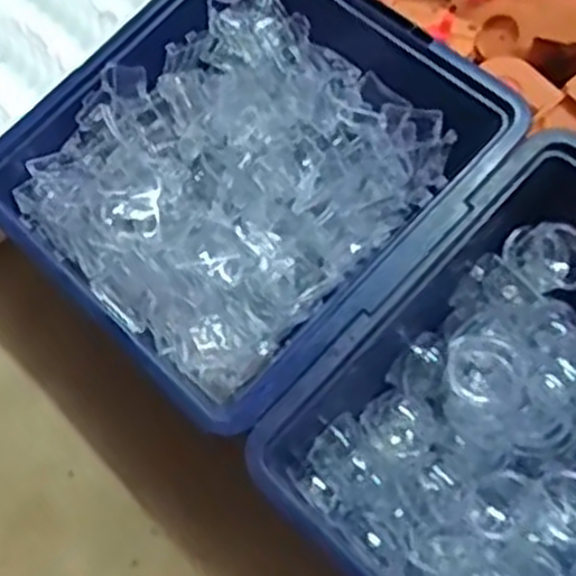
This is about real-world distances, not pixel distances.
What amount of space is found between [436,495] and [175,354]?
102mm

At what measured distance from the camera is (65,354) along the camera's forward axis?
0.339 metres

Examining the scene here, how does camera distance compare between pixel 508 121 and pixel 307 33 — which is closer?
pixel 508 121

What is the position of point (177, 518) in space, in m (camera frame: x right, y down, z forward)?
(-0.042, 0.086, 0.321)

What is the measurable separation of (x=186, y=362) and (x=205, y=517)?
0.195 feet

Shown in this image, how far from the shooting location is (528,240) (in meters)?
0.326

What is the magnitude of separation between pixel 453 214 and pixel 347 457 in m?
0.092

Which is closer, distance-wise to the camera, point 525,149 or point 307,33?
point 525,149

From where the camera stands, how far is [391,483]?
31.0cm

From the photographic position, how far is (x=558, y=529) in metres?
0.320

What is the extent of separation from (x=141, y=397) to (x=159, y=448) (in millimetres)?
21

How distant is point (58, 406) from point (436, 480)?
14.3cm

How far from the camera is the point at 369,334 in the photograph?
28.9 cm

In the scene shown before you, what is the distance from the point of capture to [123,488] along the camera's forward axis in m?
0.322

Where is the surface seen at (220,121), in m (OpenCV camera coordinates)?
(-0.028, -0.068, 0.337)

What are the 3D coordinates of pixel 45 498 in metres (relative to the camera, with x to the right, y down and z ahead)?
(-0.092, 0.079, 0.315)

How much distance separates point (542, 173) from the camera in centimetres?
31.1

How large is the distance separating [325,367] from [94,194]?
111 millimetres

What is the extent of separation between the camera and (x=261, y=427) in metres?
0.278

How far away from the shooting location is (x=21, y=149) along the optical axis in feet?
1.019
